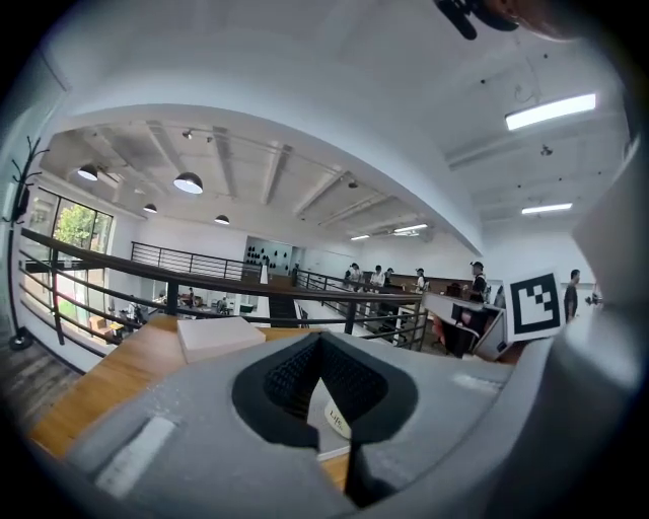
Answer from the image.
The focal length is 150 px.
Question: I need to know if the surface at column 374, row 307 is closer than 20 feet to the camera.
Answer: yes

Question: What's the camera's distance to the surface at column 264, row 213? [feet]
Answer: 22.1 feet

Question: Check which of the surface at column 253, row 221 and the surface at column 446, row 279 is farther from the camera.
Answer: the surface at column 253, row 221

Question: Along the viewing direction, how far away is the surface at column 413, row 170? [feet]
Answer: 5.4 feet

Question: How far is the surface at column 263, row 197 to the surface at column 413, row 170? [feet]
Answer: 18.8 feet

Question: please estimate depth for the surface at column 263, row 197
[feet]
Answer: 19.3 feet

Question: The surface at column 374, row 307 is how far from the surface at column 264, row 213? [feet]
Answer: 20.2 feet

